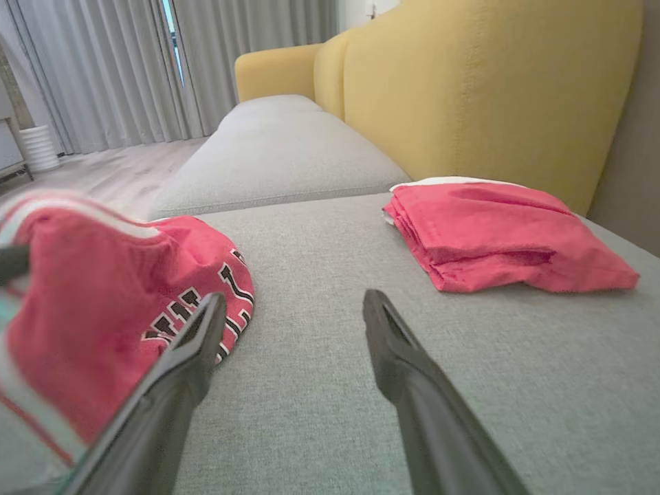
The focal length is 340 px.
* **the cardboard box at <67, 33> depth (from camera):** not in the image
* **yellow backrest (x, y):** <467, 83>
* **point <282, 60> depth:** 2.572 m
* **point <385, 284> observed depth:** 0.282 m
